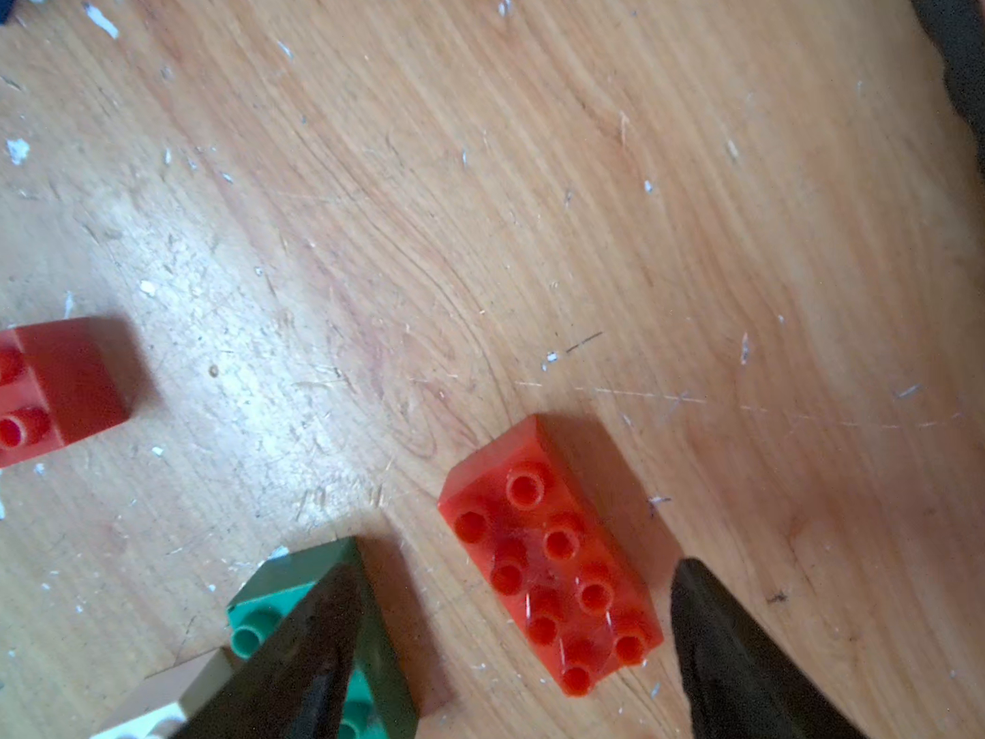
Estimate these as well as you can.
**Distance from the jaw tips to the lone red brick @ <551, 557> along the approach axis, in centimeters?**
1.8 cm

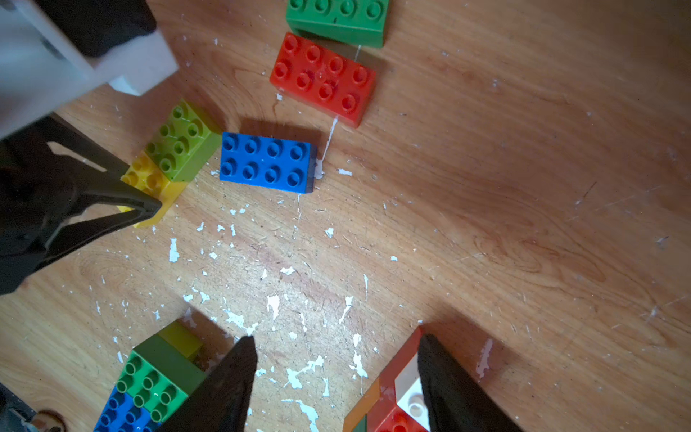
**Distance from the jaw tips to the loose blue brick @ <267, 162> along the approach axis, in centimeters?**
10.2 cm

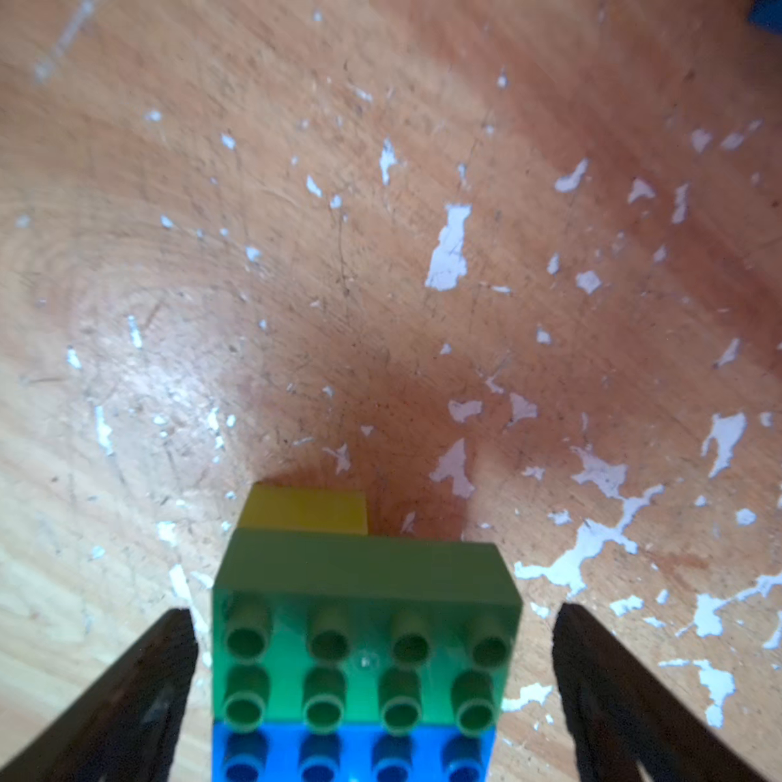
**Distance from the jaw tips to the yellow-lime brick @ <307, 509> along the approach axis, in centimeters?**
2.5 cm

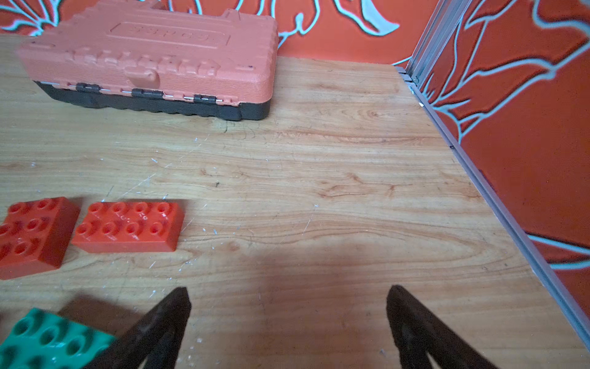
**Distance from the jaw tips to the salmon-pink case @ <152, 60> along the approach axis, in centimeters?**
18.1 cm

